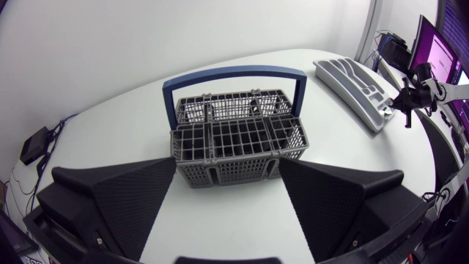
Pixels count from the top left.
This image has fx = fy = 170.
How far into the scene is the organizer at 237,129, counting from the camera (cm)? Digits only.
27.6
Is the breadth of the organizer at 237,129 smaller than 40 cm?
yep
